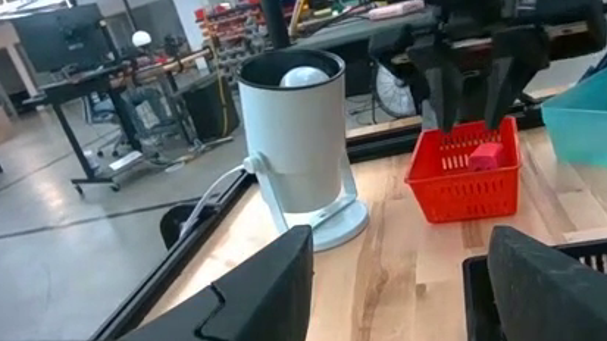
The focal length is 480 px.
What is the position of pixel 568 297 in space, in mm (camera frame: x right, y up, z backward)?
(41, -20, -69)

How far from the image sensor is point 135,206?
345.4 cm

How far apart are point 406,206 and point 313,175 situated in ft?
0.404

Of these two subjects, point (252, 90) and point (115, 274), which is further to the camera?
point (115, 274)

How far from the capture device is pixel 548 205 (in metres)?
0.447

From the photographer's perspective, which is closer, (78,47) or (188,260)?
(188,260)

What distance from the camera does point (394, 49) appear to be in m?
0.405

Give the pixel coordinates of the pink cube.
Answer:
(487, 158)

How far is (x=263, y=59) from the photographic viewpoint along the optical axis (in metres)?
0.494

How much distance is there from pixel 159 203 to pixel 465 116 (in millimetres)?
2984

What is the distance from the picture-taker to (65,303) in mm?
2477

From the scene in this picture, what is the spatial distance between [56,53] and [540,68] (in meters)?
3.865

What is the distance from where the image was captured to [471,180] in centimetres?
44.1

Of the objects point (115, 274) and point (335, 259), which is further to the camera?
point (115, 274)

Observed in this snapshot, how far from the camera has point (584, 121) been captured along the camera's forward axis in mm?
470

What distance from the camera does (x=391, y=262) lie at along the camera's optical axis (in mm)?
447

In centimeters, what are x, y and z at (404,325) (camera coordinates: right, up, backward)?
(7.8, -11.9, -36.2)

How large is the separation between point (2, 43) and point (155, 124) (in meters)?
1.794
